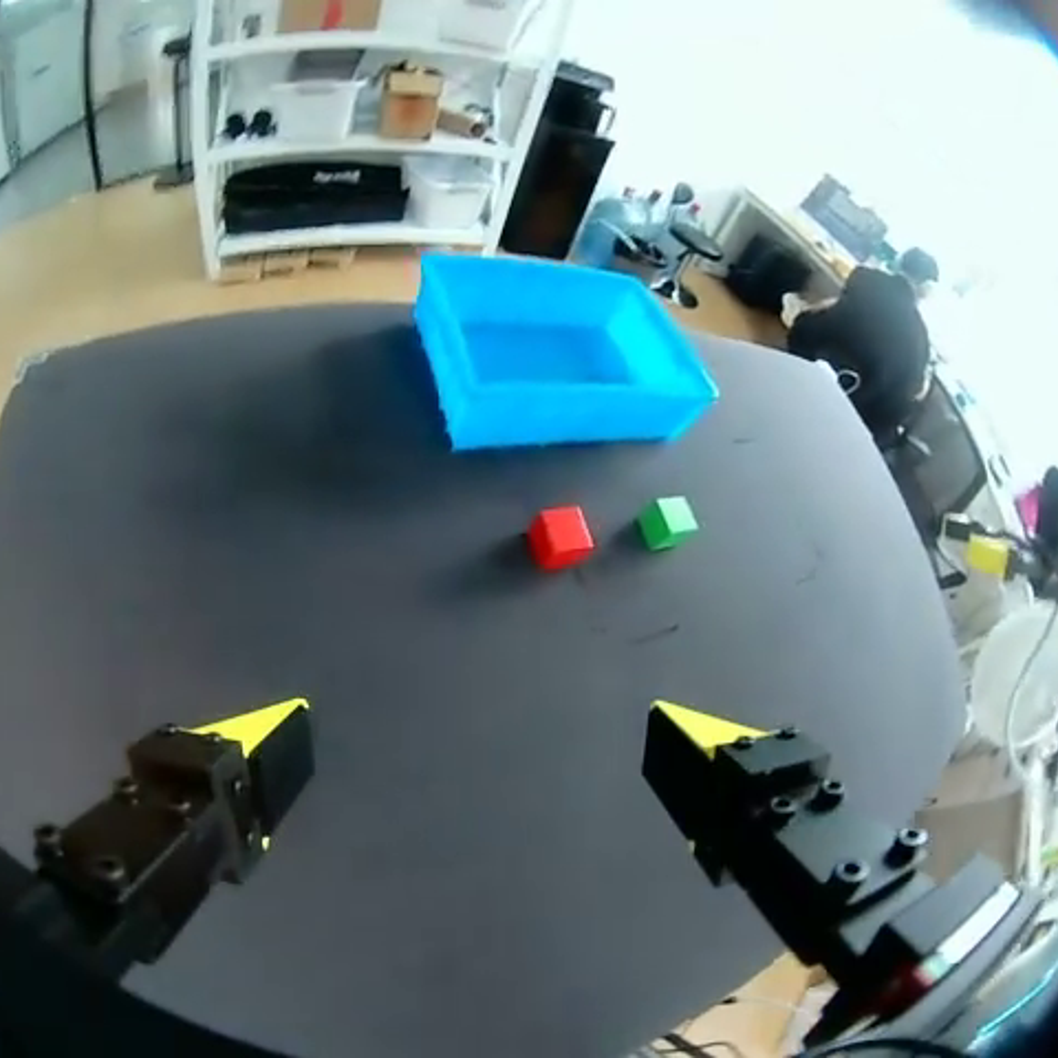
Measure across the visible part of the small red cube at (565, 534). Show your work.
Actual span ≈ 3.7 cm
Opposite edges: (533, 545), (587, 527)
Span in the image = sqrt((587 - 533)^2 + (545 - 527)^2) = 57 px
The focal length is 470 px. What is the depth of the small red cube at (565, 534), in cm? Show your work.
Distance from the camera = focal length * actual span / span in the image = 470 * 3.7 / 57 = 30.5 cm
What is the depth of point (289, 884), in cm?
18.7
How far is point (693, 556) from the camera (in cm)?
34.5
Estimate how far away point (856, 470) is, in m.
0.504
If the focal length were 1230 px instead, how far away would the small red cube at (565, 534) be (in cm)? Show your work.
Distance from the camera = focal length * actual span / span in the image = 1230 * 3.7 / 57 = 79.8 cm
